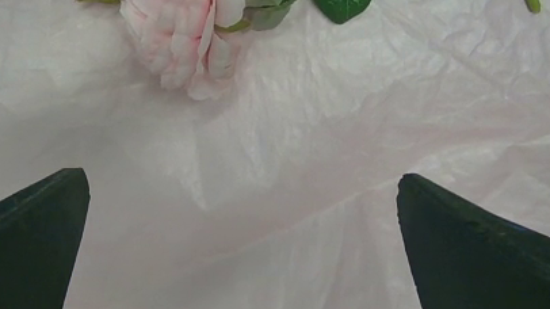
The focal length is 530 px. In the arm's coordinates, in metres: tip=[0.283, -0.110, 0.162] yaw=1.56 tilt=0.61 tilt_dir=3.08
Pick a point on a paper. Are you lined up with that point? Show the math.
Paper: at (243, 296)
Going straight down, the gripper lands at: (235, 81)
Offset right in the picture ≈ 0.004 m
Offset up in the picture ≈ -0.123 m
Picture right, in the arm's axes = (cos(yaw), sin(yaw)) = (cos(1.56), sin(1.56)) = (0.011, 1.000)
Picture up, in the arm's axes = (-sin(yaw), cos(yaw)) = (-1.000, 0.011)
Move = offset right × picture right + offset up × picture up = 0.004 × (0.011, 1.000) + (-0.123) × (-1.000, 0.011) = (0.123, 0.003) m
Goal = tip + move = (0.283, -0.110) + (0.123, 0.003) = (0.406, -0.107) m
Distance to move = √(0.123² + 0.003²) = 0.123 m
Lined up (within 0.02 m)? 0.123 ≥ 0.02, so no
